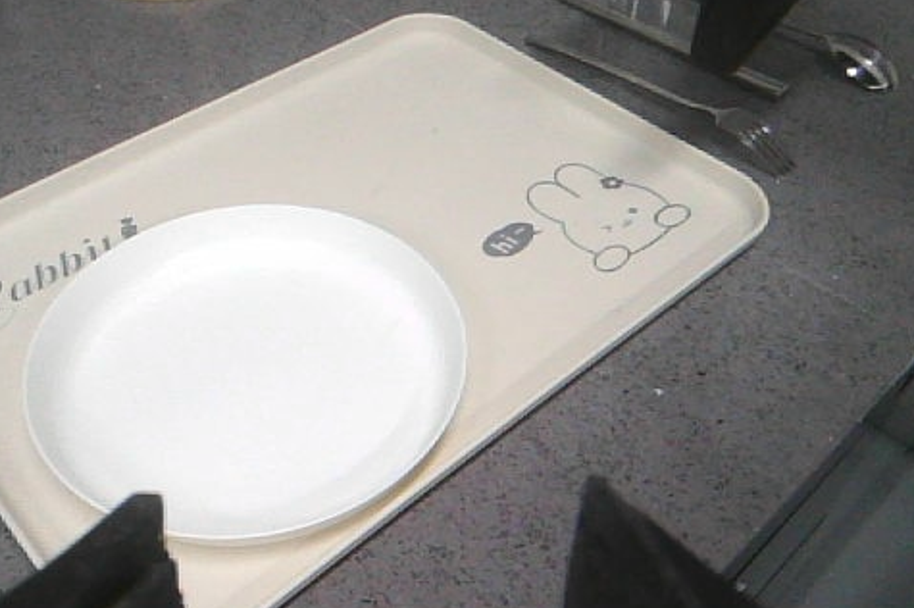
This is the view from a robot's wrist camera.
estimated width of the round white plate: 0.181 m
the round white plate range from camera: 0.411 m
